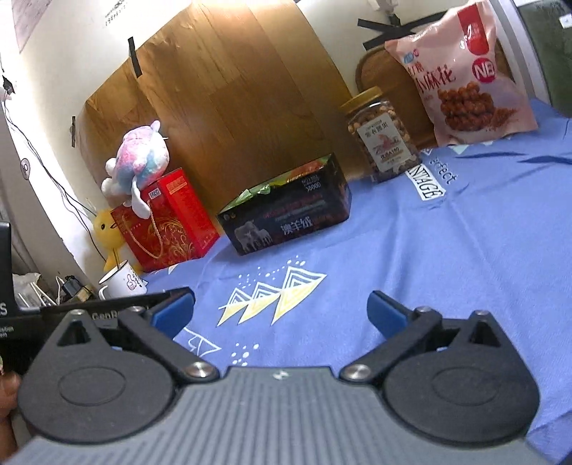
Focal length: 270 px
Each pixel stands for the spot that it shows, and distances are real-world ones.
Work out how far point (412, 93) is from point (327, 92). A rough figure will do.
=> Best guess: 0.17 metres.
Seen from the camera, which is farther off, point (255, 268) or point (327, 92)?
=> I think point (327, 92).
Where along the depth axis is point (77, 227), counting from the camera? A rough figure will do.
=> 0.73 metres, roughly.
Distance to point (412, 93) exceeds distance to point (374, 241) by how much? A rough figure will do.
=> About 0.14 metres.
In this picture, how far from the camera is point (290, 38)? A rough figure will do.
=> Looks like 0.42 metres.
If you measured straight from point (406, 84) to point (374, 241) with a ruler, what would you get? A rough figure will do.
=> I'd say 0.35 metres.
